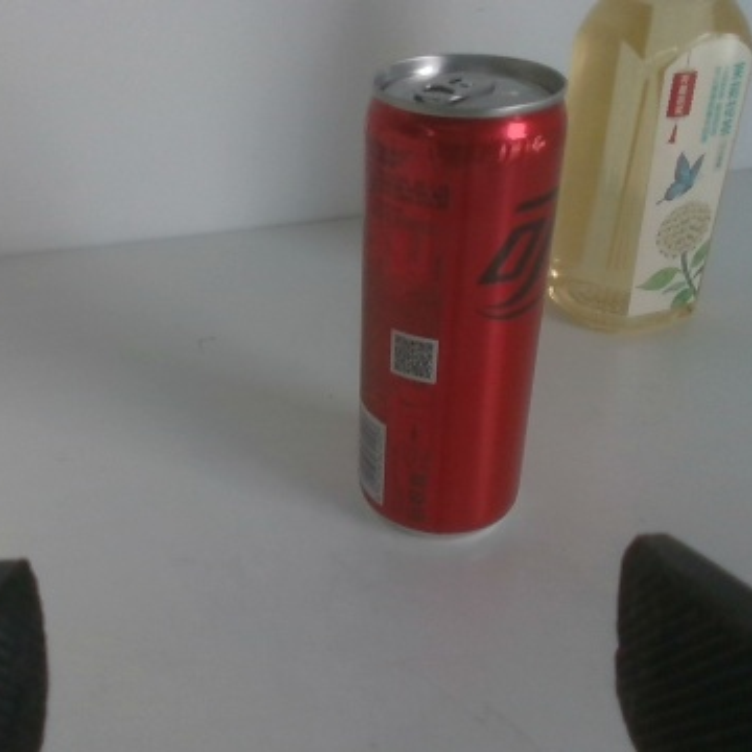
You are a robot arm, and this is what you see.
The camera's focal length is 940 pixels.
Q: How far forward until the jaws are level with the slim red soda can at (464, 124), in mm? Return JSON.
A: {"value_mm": 153}
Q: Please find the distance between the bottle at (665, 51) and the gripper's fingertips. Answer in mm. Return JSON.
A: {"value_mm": 327}
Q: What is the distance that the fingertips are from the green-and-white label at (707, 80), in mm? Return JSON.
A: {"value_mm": 337}
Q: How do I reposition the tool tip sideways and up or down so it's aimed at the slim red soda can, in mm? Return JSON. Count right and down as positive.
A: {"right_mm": 38, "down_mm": -45}
